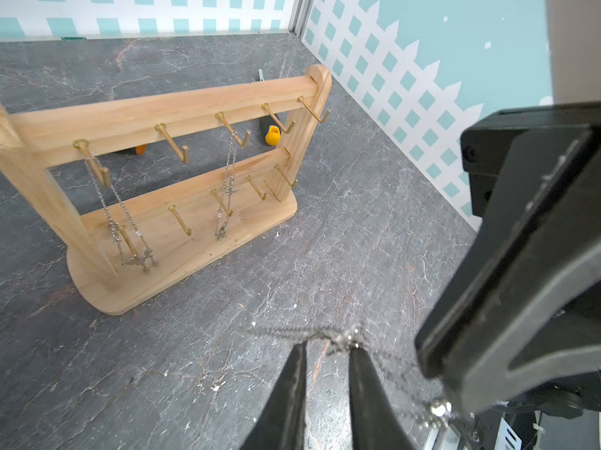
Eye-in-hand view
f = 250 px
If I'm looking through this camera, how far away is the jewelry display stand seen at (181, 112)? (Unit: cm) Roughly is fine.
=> 17 cm
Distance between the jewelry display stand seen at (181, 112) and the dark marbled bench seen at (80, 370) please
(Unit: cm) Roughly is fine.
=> 23 cm
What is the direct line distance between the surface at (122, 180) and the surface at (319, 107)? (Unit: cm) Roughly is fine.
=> 25 cm
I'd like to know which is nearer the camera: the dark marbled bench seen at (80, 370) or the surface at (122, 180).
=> the dark marbled bench seen at (80, 370)
